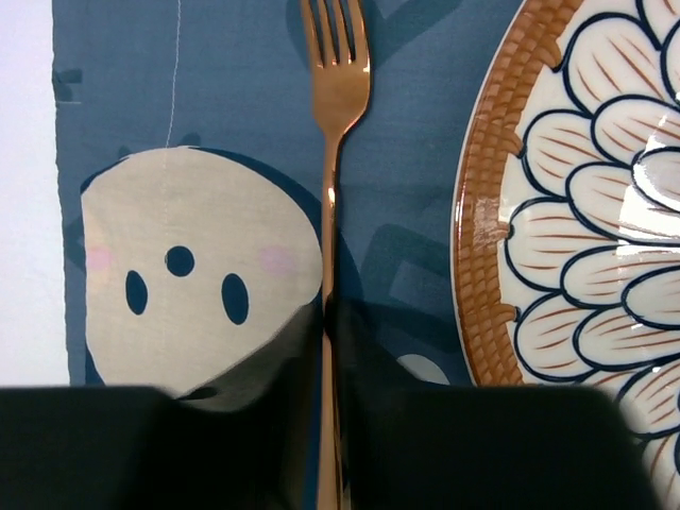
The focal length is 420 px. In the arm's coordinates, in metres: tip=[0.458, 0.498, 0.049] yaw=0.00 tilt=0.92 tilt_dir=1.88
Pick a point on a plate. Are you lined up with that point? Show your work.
Plate: pixel (565, 238)
Where the gripper would land if lowered vertically: (327, 312)
Gap right in the picture ≈ 0.075 m
Gap up in the picture ≈ 0.024 m
Picture right, in the arm's axes = (cos(yaw), sin(yaw)) = (cos(0.00), sin(0.00)) = (1.000, 0.000)
Picture up, in the arm's axes = (-sin(yaw), cos(yaw)) = (0.000, 1.000)
Move = gap right × picture right + gap up × picture up = 0.075 × (1.000, 0.000) + 0.024 × (0.000, 1.000) = (0.075, 0.024) m
Goal = tip + move = (0.458, 0.498) + (0.075, 0.024) = (0.533, 0.522) m
Length of the move = √(0.075² + 0.024²) = 0.079 m
Lined up (within 0.02 m)? 0.079 ≥ 0.02, so no
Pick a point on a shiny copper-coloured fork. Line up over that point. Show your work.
Shiny copper-coloured fork: pixel (341, 73)
Where the gripper would land if lowered vertically: (327, 312)
Gap right in the picture ≈ 0.009 m
Gap up in the picture ≈ 0.081 m
Picture right, in the arm's axes = (cos(yaw), sin(yaw)) = (cos(0.00), sin(0.00)) = (1.000, 0.000)
Picture up, in the arm's axes = (-sin(yaw), cos(yaw)) = (0.000, 1.000)
Move = gap right × picture right + gap up × picture up = 0.009 × (1.000, 0.000) + 0.081 × (0.000, 1.000) = (0.009, 0.081) m
Goal = tip + move = (0.458, 0.498) + (0.009, 0.081) = (0.467, 0.579) m
Length of the move = √(0.009² + 0.081²) = 0.081 m
Lined up to begin with (within 0.02 m)? 0.081 ≥ 0.02, so no
